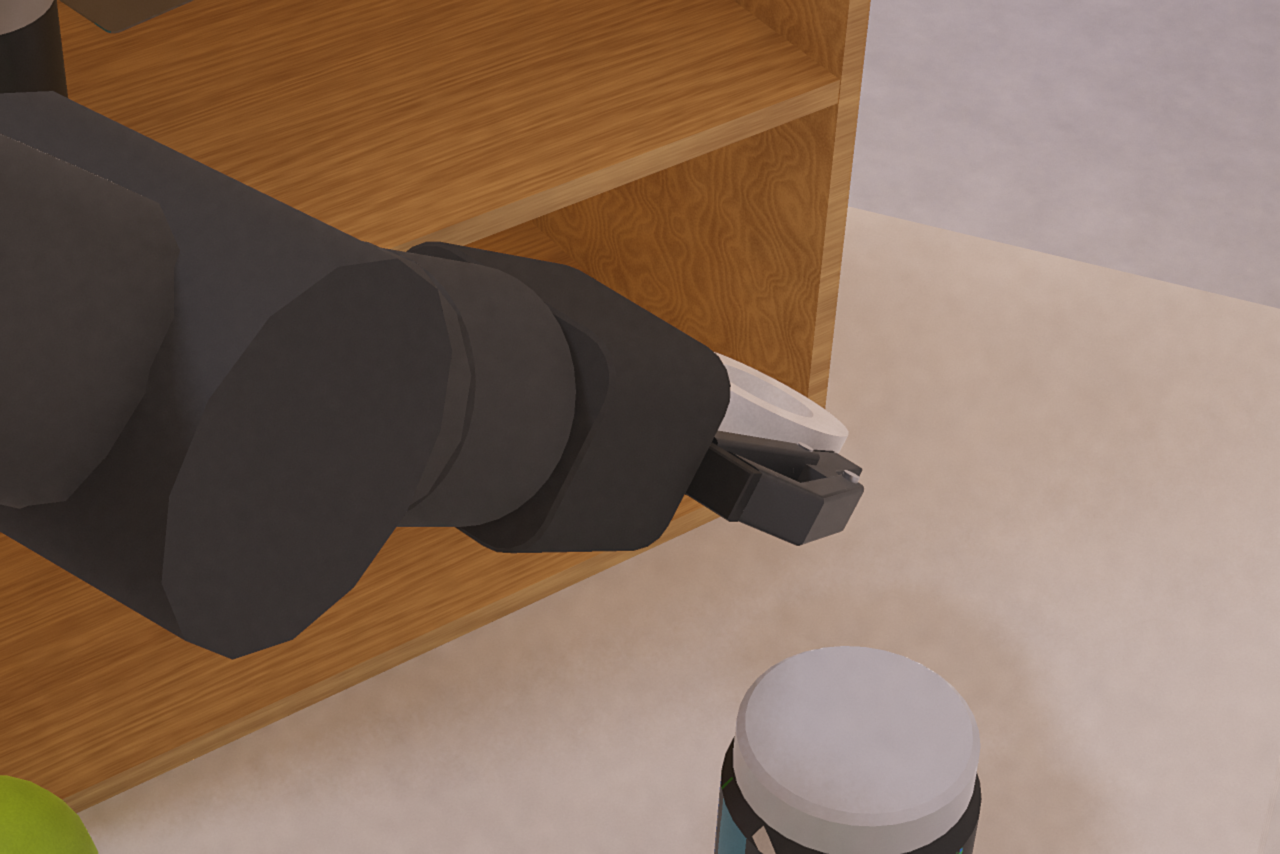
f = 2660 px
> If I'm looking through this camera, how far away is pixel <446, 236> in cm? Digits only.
73.6
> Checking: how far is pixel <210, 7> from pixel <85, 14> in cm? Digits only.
3.8
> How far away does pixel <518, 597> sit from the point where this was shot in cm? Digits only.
84.7
